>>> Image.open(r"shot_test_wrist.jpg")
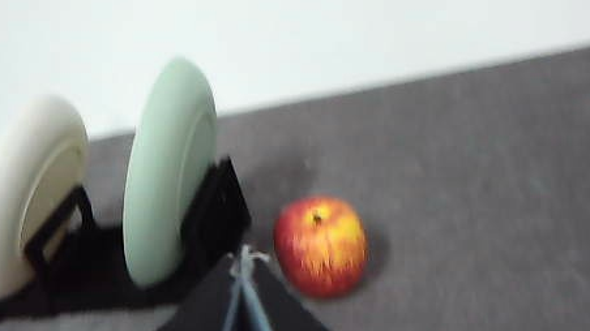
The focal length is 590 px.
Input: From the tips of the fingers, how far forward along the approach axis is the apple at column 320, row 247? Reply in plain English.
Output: Approximately 0.257 metres.
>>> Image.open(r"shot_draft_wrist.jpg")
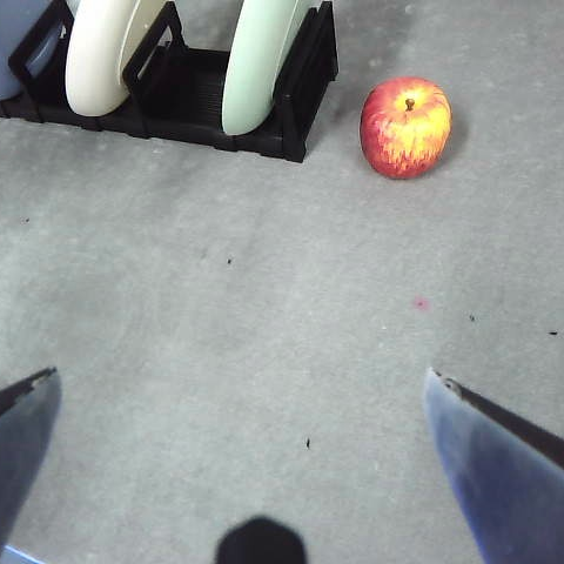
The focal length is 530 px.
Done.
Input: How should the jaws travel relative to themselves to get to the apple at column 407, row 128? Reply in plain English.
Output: It's 0.115 metres to the right, 0.034 metres up and 0.299 metres forward.
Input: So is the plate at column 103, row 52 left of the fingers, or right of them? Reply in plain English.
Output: I'd say left.
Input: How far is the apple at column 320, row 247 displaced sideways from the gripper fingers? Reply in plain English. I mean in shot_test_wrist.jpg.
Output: About 0.053 metres to the right, I think.
